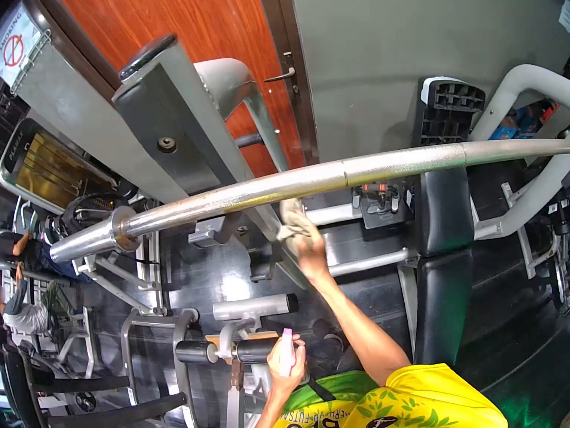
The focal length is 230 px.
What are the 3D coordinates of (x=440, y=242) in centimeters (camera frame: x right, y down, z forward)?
(53.7, 9.6, 66.1)

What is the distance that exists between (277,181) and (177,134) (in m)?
0.114

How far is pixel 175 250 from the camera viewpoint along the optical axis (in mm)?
1633

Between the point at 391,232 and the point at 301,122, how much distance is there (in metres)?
0.836

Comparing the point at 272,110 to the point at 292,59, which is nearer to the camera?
the point at 292,59

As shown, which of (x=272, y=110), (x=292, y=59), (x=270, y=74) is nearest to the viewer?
(x=292, y=59)

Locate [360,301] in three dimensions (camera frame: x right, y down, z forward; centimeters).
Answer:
(44.4, 51.4, 123.8)

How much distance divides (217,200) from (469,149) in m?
0.299

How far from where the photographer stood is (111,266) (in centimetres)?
117.2

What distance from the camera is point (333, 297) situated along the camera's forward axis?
39.9 cm

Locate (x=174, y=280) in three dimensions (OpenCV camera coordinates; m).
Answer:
(-0.863, 0.501, 1.582)

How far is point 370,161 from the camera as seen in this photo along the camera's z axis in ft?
0.725

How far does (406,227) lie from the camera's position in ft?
4.086

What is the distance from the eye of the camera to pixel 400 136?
1021 millimetres

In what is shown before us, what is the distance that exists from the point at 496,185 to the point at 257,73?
1.844m

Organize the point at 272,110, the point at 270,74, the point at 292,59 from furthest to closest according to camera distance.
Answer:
the point at 272,110 > the point at 270,74 > the point at 292,59

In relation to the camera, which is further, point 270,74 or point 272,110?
point 272,110

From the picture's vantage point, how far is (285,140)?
42.21 inches

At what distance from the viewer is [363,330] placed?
0.362m

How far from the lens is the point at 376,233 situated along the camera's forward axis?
1325mm

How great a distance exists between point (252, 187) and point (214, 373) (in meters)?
1.556

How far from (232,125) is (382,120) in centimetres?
67.9
